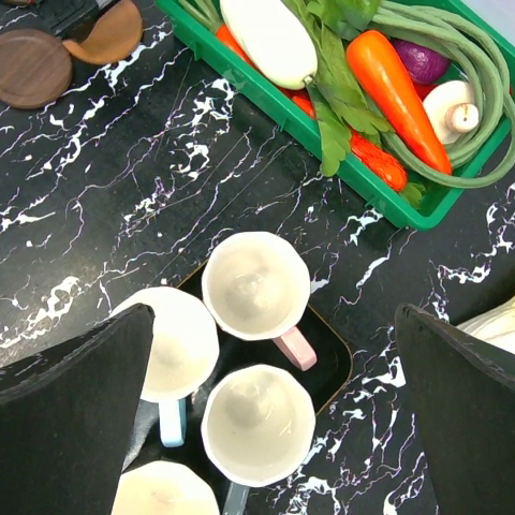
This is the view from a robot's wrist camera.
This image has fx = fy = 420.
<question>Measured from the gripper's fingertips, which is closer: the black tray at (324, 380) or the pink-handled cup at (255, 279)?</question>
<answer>pink-handled cup</answer>
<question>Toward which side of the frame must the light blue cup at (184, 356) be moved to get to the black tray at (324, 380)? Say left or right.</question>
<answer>right</answer>
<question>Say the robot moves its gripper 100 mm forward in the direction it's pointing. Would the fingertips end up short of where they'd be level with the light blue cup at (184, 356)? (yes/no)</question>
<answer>No</answer>
